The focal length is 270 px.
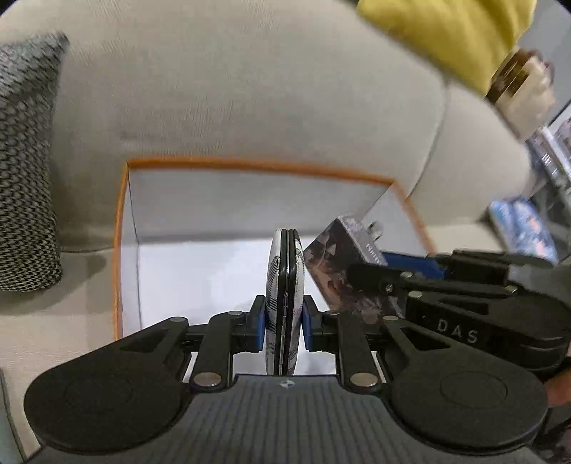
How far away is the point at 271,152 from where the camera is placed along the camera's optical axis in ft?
0.889

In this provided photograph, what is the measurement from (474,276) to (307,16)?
0.876ft

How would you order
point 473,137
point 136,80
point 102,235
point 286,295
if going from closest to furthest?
1. point 286,295
2. point 136,80
3. point 102,235
4. point 473,137

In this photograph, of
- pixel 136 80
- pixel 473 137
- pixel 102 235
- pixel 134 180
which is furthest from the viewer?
pixel 473 137

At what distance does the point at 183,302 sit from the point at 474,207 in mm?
682

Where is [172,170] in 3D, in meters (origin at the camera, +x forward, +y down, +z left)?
(0.215, -0.060, 0.098)

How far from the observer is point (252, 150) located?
0.260 meters

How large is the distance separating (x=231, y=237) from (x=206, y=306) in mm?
84

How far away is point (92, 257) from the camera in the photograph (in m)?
0.227

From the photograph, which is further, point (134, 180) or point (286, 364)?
point (134, 180)

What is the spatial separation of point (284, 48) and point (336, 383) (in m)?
0.261

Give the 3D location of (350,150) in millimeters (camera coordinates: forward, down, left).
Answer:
(309, -108, -80)

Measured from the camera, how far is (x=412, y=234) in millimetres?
286

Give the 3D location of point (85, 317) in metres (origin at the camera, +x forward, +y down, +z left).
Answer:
(0.193, 0.074, 0.189)

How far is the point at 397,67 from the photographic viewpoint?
26.5 cm

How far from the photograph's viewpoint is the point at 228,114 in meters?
0.226

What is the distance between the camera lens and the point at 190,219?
27.3 centimetres

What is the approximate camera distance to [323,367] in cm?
25.0

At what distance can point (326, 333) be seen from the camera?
0.097 m

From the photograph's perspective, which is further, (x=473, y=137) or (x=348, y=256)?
(x=473, y=137)

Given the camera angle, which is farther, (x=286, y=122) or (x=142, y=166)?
(x=286, y=122)

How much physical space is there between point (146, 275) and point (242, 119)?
174 millimetres

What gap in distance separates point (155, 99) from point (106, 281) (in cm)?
17.6
